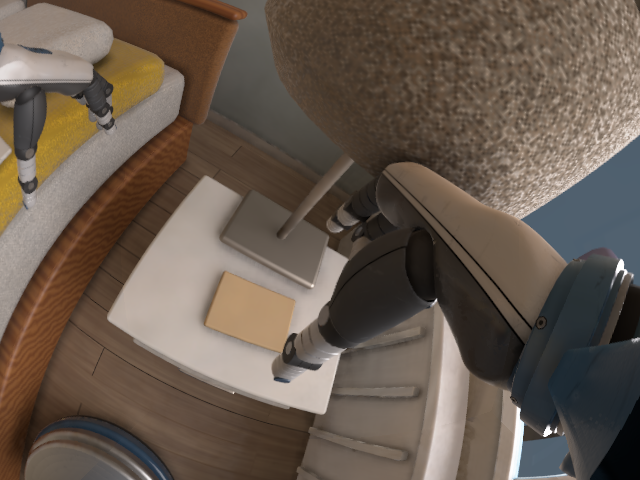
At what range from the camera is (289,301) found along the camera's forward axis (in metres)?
0.563

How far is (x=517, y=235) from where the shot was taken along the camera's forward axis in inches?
2.62

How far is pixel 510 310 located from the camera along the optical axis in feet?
0.191

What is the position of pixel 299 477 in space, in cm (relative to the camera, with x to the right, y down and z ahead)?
(-8.6, 99.3, 72.7)

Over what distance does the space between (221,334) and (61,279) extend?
681mm

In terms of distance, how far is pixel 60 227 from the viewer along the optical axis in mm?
501

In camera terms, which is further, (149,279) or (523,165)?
(149,279)

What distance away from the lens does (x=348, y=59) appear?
0.128 m

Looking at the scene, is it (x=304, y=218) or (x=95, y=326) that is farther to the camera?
(x=304, y=218)

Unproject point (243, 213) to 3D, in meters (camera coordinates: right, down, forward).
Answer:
(-0.186, -0.065, 0.596)

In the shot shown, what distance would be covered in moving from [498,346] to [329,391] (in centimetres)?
56.4

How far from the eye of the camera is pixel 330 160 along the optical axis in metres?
1.578

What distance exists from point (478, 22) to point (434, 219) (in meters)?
0.112

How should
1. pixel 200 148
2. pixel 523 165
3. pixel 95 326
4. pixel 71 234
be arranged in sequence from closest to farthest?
pixel 523 165 < pixel 71 234 < pixel 95 326 < pixel 200 148

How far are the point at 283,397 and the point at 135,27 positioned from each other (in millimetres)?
1517

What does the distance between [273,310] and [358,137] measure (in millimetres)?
443

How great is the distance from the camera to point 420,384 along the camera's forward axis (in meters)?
0.613

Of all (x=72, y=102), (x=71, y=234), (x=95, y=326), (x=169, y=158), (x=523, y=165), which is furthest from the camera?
(x=169, y=158)

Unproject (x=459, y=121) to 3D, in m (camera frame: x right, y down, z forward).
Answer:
(0.082, -0.070, 0.123)

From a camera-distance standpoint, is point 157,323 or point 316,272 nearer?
point 157,323

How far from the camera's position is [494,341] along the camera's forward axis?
0.201 ft

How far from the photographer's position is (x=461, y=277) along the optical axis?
0.076 m

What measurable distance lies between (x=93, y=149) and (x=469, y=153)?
0.902 metres
